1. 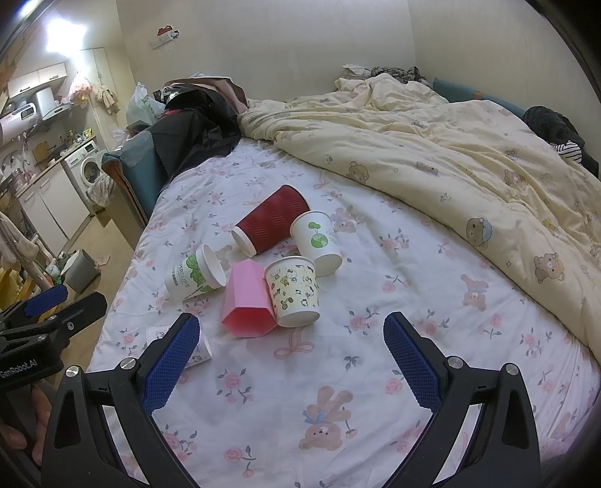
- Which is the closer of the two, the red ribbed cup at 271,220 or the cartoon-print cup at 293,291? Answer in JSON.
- {"result": "cartoon-print cup"}
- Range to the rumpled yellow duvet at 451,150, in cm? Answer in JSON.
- {"result_cm": 46.1}
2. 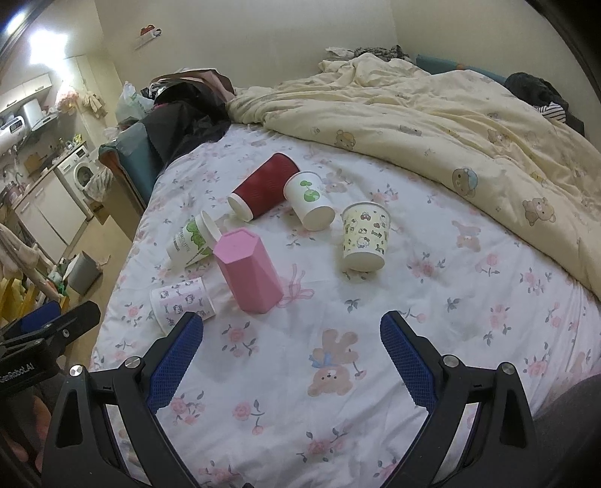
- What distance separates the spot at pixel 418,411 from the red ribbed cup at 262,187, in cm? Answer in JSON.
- {"result_cm": 39.6}
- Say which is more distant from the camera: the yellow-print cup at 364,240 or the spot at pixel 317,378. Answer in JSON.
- {"result": "yellow-print cup at 364,240"}
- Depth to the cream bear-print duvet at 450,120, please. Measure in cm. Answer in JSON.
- {"result_cm": 43.4}
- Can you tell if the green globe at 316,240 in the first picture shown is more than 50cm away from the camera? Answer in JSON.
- {"result": false}
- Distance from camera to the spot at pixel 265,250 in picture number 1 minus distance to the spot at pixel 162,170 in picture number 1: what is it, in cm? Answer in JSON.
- {"result_cm": -21.7}
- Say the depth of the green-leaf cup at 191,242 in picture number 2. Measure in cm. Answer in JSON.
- {"result_cm": 32.8}
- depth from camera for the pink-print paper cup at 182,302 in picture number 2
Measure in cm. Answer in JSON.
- {"result_cm": 25.1}
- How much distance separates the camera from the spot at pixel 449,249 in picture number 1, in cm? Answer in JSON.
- {"result_cm": 32.1}
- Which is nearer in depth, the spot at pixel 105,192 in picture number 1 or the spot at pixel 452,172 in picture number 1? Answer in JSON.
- {"result": "spot at pixel 452,172 in picture number 1"}
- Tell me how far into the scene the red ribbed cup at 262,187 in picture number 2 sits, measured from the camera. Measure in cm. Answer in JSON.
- {"result_cm": 39.6}
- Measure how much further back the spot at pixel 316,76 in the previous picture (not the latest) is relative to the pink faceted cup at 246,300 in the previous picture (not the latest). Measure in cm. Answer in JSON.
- {"result_cm": 95.5}
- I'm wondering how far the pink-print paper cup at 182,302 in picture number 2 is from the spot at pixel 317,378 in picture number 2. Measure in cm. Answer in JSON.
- {"result_cm": 17.7}
